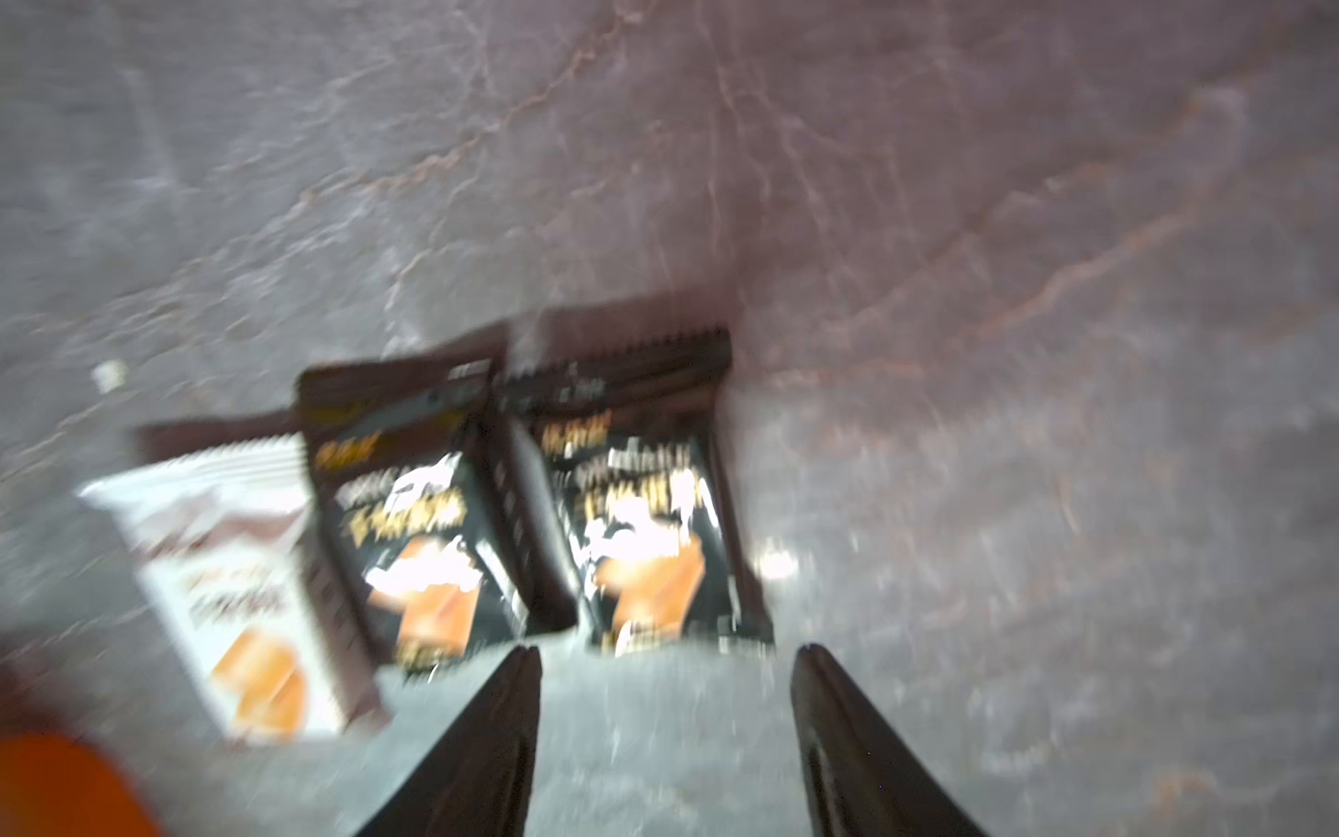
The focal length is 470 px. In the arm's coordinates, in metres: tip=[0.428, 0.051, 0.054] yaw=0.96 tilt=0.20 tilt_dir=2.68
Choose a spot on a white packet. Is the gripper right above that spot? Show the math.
White packet: at (211, 513)
Going straight down, the gripper lands at: (667, 583)
Offset right in the picture: about -0.122 m
Offset up in the picture: about 0.016 m
Picture right, in the arm's axes = (cos(yaw), sin(yaw)) = (cos(0.96), sin(0.96)) = (0.574, 0.819)
Picture up, in the arm's axes = (-sin(yaw), cos(yaw)) = (-0.819, 0.574)
Move = offset right * picture right + offset up * picture up = -0.122 * (0.574, 0.819) + 0.016 * (-0.819, 0.574) = (-0.083, -0.091) m
Goal = tip + move = (0.428, 0.051) + (-0.083, -0.091) = (0.345, -0.040) m
Length of the move = sqrt((-0.083)^2 + (-0.091)^2) = 0.123 m
Lined up (within 0.02 m)? 0.123 >= 0.02, so no
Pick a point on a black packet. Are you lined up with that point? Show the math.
Black packet: at (616, 413)
Going straight down, the gripper lands at: (667, 583)
Offset right in the picture: about -0.013 m
Offset up in the picture: about 0.045 m
Picture right, in the arm's axes = (cos(yaw), sin(yaw)) = (cos(0.96), sin(0.96)) = (0.574, 0.819)
Picture up, in the arm's axes = (-sin(yaw), cos(yaw)) = (-0.819, 0.574)
Move = offset right * picture right + offset up * picture up = -0.013 * (0.574, 0.819) + 0.045 * (-0.819, 0.574) = (-0.044, 0.015) m
Goal = tip + move = (0.428, 0.051) + (-0.044, 0.015) = (0.384, 0.066) m
Length of the move = sqrt((-0.044)^2 + 0.015^2) = 0.046 m
Lined up (within 0.02 m)? 0.046 >= 0.02, so no
